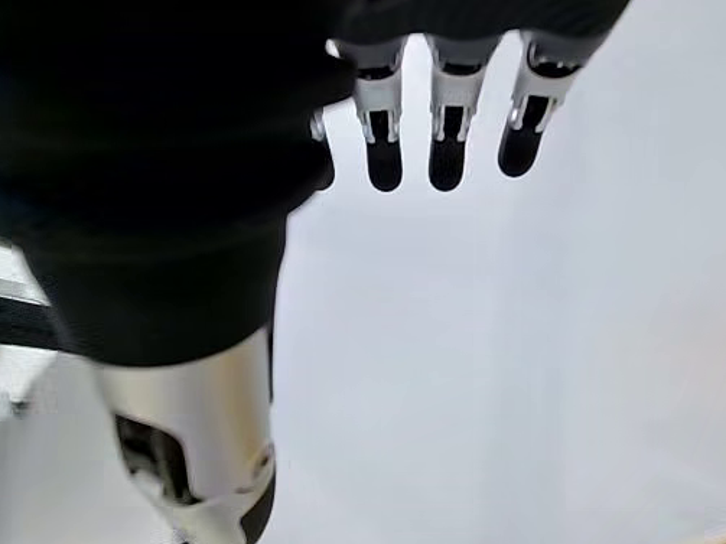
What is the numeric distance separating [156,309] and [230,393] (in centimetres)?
1.9

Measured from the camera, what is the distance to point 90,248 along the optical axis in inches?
1.85

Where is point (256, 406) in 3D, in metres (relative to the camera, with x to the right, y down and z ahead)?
(-0.017, 0.022, 0.073)

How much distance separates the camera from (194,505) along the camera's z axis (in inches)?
3.05

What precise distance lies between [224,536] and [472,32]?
0.105m

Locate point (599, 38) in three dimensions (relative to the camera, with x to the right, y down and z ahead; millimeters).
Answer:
(43, -42, 82)

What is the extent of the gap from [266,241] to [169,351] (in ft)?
0.060

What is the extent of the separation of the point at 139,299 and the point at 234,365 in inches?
0.70

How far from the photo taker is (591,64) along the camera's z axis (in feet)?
0.970

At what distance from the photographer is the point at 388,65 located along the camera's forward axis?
117mm

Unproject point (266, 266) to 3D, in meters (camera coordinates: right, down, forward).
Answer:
(-0.013, -0.001, 0.061)

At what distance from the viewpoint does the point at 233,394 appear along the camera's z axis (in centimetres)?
6.6

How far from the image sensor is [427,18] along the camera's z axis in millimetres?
75

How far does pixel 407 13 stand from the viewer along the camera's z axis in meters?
0.070

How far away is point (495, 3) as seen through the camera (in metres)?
0.074

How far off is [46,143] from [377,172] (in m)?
0.145

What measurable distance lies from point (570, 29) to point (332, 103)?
0.047 meters

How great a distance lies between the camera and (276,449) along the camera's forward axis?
386 mm
